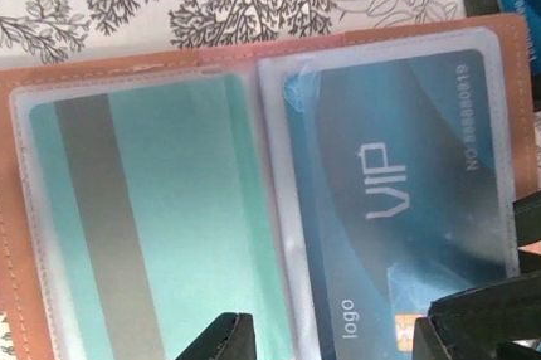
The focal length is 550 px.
**Question:** Scanning the picture left to right like English text, which would you reach first, the teal card at (149, 156) or the blue credit card at (389, 118)?
**Answer:** The teal card

**Question:** In standard image coordinates, is the x value of the teal card at (149, 156) greater than half the image width?
**Answer:** No

